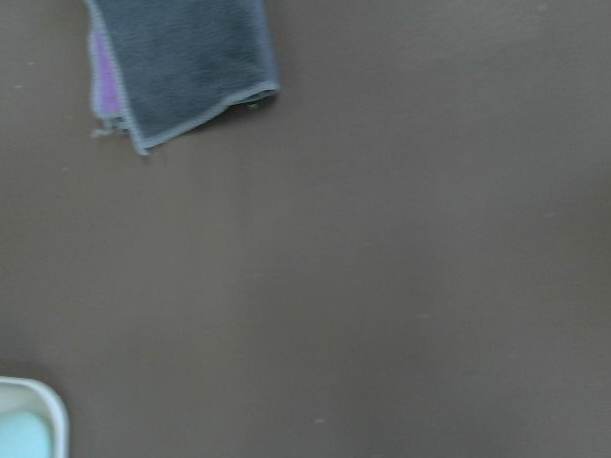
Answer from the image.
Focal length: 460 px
What's the depth to point (384, 48)? Roughly is fine.
290 millimeters

How far does the camera sit from point (481, 192)? Roughly is fine.
279 millimeters

What distance is point (272, 86) from the camera at? Roughly is fine.
293 millimeters

If you measured straight from point (272, 86) to point (374, 445) with a ruler, what would you get? Roughly is fine.
236 millimeters

In terms of depth, which comes first from the camera: point (374, 445) or point (29, 102)?
point (374, 445)

Can you tell how far point (565, 29) is from the camera? Roughly is fine.
268 millimeters

Work out how far point (302, 436) is from the camera's viewpoint. Roughly is fine.
304 millimeters

